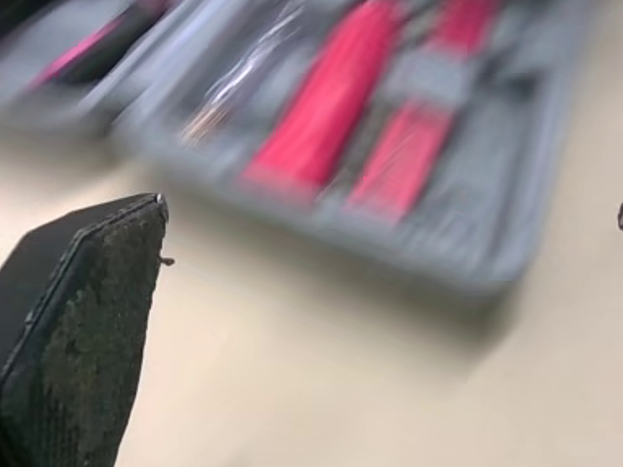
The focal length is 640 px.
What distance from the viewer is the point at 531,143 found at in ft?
0.721

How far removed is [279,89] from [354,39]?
0.121ft

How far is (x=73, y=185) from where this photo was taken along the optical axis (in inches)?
7.74

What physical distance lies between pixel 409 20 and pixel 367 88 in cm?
5.2

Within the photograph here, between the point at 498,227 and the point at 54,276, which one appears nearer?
the point at 54,276

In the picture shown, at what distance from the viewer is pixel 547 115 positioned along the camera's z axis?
0.750 feet

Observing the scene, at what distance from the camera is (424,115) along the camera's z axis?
0.221m

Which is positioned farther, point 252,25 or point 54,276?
point 252,25

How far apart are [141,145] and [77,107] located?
1.16 inches

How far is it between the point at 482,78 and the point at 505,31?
3.8cm

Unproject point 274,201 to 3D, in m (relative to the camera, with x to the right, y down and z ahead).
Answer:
(-0.010, -0.009, 0.186)

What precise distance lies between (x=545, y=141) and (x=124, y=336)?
17.8 cm

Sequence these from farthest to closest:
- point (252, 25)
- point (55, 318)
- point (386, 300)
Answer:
point (252, 25)
point (386, 300)
point (55, 318)

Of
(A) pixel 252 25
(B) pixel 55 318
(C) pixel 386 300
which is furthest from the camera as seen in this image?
(A) pixel 252 25

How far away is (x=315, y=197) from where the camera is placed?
0.622 ft

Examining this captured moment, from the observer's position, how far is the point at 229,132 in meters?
0.207

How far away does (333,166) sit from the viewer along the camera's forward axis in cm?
20.2

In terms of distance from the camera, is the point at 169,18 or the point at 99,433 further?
the point at 169,18

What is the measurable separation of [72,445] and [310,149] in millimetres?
143

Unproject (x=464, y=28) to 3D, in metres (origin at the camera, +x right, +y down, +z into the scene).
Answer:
(0.062, -0.083, 0.257)

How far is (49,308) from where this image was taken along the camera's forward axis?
0.064 metres

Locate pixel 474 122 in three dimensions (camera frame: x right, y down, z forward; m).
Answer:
(0.057, -0.039, 0.222)

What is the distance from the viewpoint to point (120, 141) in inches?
8.24
